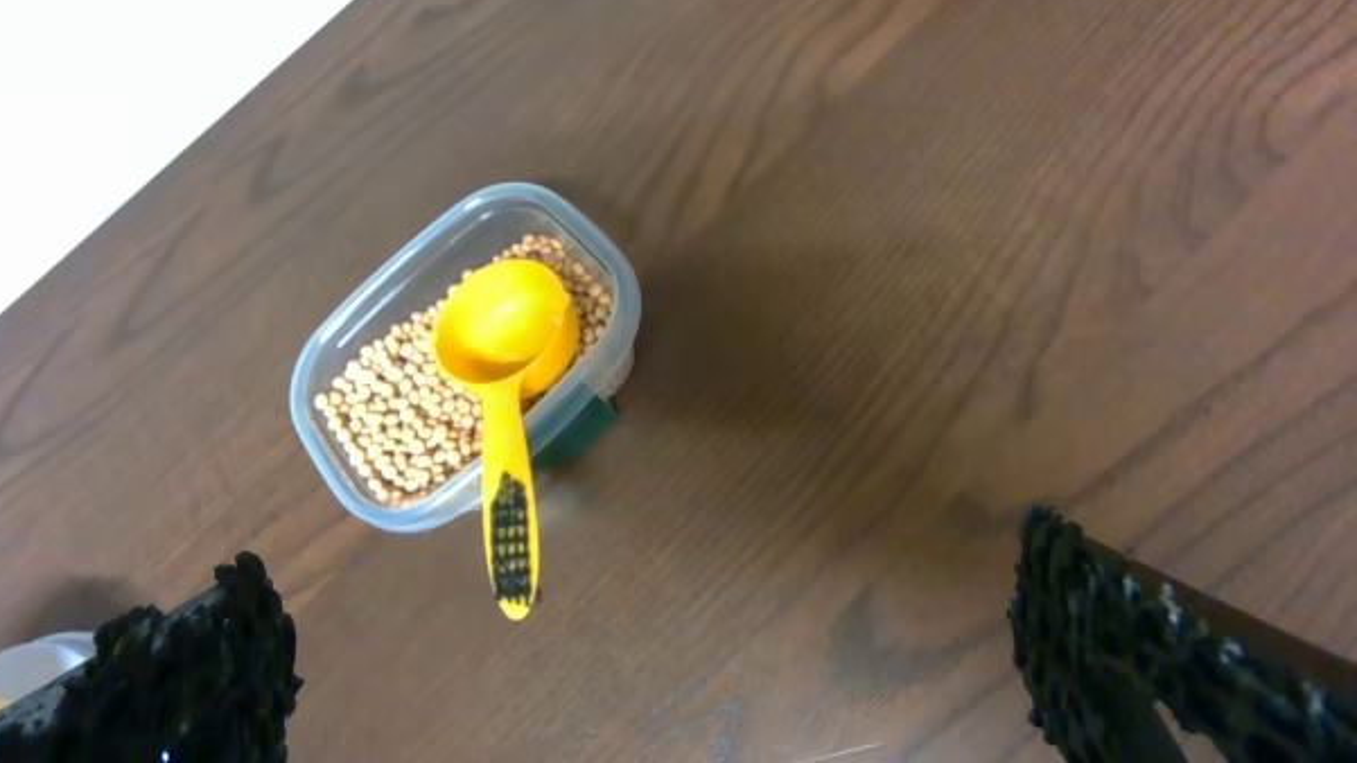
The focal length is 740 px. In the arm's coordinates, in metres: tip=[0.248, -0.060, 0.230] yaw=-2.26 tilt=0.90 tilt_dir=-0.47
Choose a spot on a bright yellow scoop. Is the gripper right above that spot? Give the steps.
Bright yellow scoop: at (506, 332)
Going straight down, the gripper lands at: (783, 674)
Gap right in the image ≈ -0.106 m
Gap up in the image ≈ 0.142 m
Image right, in the arm's axes = (cos(yaw), sin(yaw)) = (cos(-2.26), sin(-2.26)) = (-0.636, -0.772)
Image up, in the arm's axes = (-sin(yaw), cos(yaw)) = (0.772, -0.636)
Move = gap right · image right + gap up · image up = -0.106 · (-0.636, -0.772) + 0.142 · (0.772, -0.636) = (0.177, -0.008) m
Goal = tip + move = (0.248, -0.060) + (0.177, -0.008) = (0.425, -0.068) m
Distance to move = √(0.177² + (-0.008)²) = 0.177 m
Lined up (within 0.02 m)? 0.177 ≥ 0.02, so no
